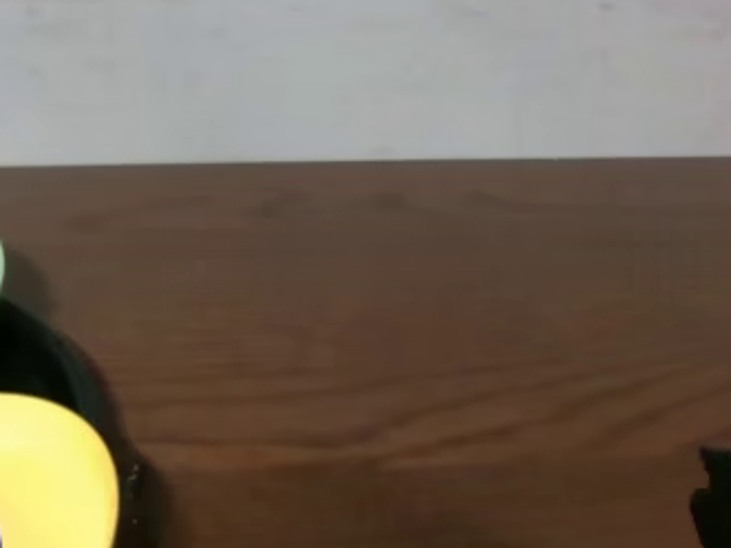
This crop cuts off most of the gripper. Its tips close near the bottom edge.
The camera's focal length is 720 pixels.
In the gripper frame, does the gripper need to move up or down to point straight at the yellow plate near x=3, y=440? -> down
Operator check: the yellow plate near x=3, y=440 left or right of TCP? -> left
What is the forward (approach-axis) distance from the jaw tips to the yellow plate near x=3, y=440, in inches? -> 6.6 inches
